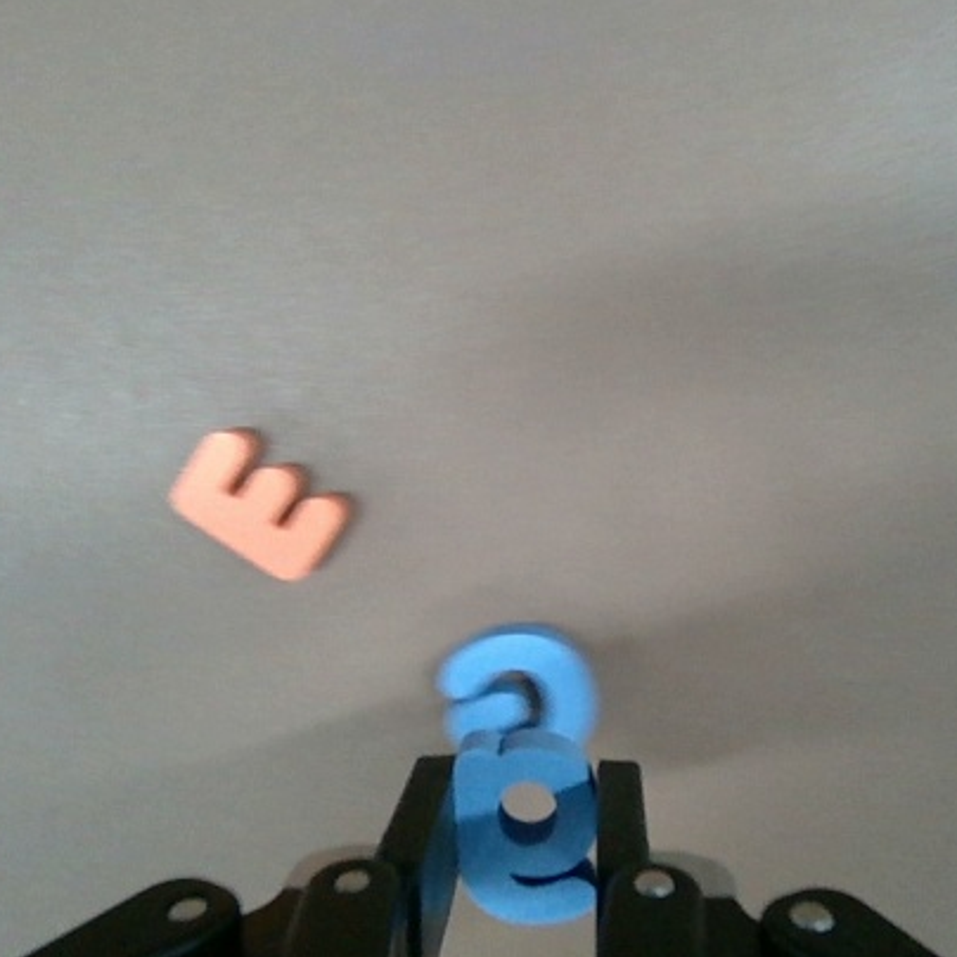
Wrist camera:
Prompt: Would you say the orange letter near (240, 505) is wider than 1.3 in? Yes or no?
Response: No.

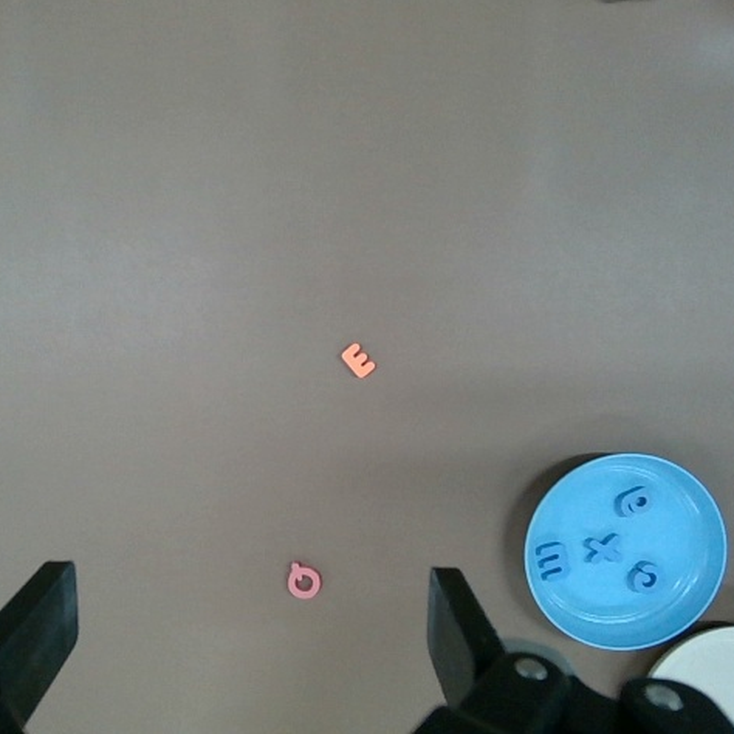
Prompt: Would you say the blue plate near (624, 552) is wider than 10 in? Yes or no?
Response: No.

